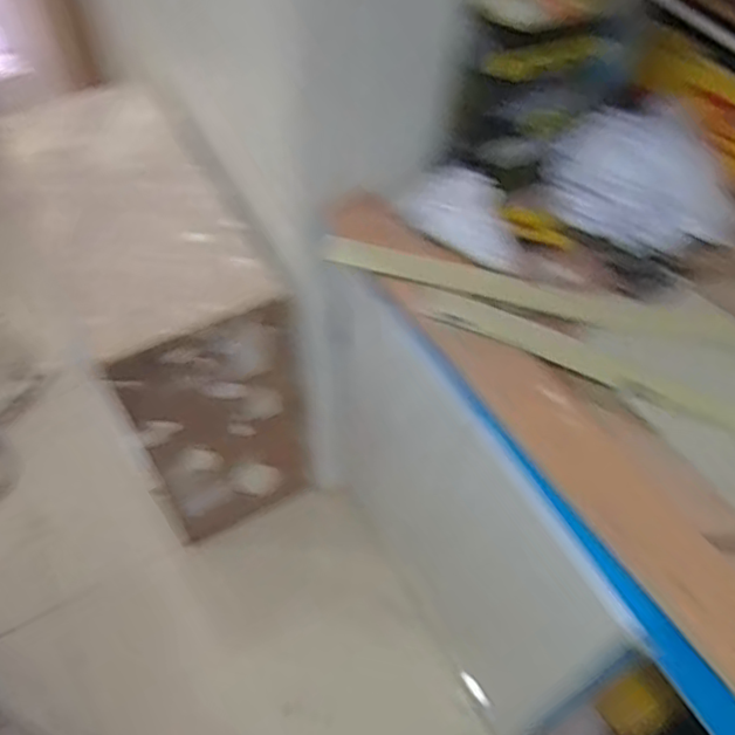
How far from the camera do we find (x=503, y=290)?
3.019ft

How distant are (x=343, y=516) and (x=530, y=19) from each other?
1.073 metres

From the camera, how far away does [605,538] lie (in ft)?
2.645

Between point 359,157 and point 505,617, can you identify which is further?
point 505,617

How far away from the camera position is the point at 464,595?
4.846 ft

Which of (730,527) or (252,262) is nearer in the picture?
(730,527)

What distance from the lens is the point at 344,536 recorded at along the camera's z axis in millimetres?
1586

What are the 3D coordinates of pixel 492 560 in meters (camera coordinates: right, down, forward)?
(0.248, 0.383, 1.485)

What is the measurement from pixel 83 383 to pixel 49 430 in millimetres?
139

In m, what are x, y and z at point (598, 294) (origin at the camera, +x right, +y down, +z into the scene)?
(0.287, -0.091, 0.927)

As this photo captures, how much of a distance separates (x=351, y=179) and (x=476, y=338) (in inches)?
10.63

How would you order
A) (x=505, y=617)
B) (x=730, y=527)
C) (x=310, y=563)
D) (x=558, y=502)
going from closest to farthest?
(x=730, y=527), (x=558, y=502), (x=505, y=617), (x=310, y=563)

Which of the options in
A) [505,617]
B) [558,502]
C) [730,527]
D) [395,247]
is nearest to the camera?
[730,527]

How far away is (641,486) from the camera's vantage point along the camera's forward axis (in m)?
0.800

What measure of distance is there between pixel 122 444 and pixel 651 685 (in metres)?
1.196

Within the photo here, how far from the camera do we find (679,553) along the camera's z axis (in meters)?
0.774

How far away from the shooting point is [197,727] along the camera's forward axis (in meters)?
1.439

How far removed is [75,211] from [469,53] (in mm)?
747

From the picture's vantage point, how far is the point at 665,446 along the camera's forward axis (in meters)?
0.801

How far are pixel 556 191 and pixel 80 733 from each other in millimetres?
1300

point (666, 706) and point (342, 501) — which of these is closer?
point (666, 706)

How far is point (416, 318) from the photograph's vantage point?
88.5 centimetres

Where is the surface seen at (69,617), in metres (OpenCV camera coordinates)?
(-0.607, 0.509, 1.523)
